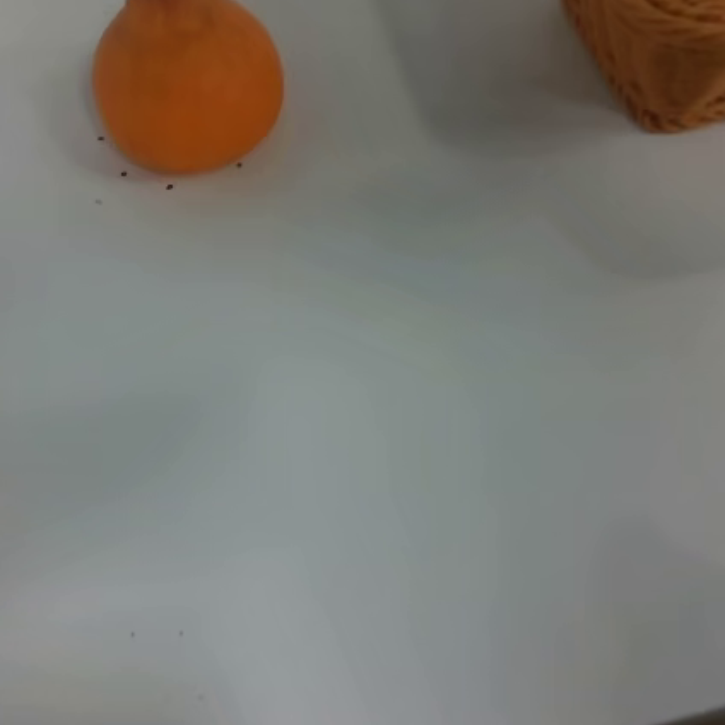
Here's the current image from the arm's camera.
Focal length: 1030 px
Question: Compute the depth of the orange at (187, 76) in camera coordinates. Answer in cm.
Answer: Approximately 42.4 centimetres

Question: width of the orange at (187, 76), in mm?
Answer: Approximately 80 millimetres

